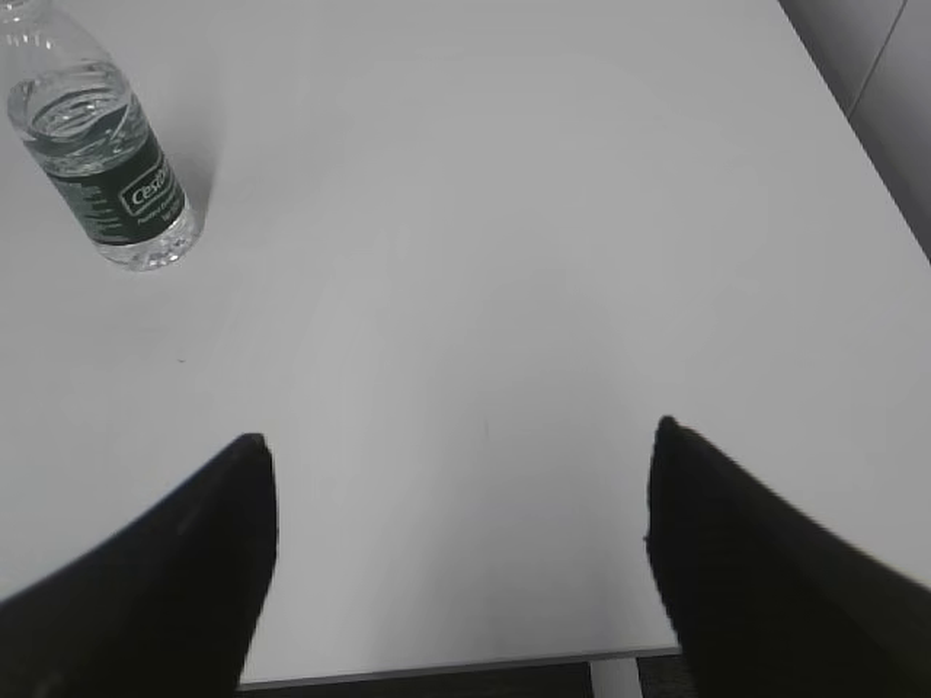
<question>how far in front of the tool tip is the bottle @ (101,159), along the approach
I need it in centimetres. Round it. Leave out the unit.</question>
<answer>27</answer>
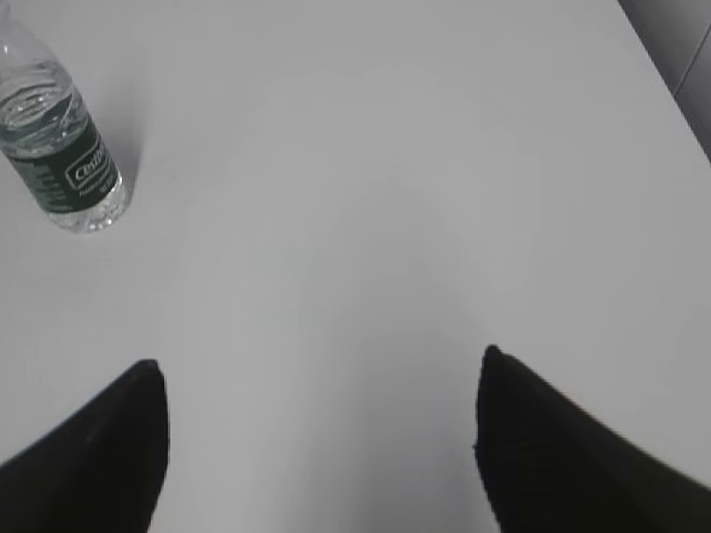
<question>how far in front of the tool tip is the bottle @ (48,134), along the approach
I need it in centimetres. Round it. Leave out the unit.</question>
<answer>27</answer>
